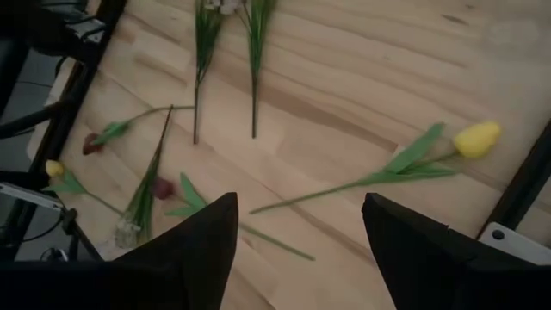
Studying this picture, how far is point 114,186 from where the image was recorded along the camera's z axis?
1.980ft

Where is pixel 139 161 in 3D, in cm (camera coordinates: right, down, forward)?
(-28.8, 1.1, 57.7)

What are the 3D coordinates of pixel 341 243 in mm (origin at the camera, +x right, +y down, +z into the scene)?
(83, 114, 365)

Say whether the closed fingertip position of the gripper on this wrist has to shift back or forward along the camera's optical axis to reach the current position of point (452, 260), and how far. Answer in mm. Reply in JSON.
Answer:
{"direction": "back", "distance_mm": 49}

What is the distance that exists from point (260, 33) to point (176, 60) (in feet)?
0.674

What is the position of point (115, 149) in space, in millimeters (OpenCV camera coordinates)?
(-361, -15, 619)

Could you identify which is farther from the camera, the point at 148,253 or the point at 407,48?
the point at 407,48

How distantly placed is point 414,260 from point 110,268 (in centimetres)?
7.2

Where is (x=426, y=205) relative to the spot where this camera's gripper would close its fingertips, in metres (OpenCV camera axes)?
(0.162, 0.039, 0.214)

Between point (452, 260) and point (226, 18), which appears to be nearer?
point (452, 260)

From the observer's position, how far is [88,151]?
630 millimetres

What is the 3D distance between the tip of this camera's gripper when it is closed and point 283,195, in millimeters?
307

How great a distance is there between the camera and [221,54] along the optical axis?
0.510 m

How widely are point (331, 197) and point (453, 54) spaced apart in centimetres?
23.0

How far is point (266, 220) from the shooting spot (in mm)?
421

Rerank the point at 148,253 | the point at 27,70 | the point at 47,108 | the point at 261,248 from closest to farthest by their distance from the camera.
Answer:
1. the point at 148,253
2. the point at 261,248
3. the point at 47,108
4. the point at 27,70

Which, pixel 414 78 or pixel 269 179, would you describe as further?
pixel 269 179

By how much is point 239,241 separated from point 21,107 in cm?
95.8

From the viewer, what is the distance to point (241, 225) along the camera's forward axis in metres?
0.441

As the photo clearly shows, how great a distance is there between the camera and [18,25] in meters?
0.558

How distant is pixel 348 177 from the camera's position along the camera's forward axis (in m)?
0.372

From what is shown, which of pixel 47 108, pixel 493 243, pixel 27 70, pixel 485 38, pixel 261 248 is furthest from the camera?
pixel 27 70

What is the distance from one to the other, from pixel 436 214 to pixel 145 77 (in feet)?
1.978

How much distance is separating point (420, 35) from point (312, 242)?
303mm

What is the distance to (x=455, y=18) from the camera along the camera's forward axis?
0.335m

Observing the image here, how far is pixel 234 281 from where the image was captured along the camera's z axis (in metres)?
0.432

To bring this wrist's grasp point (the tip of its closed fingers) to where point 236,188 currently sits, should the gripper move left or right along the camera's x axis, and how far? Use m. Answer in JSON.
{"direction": "left", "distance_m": 0.078}
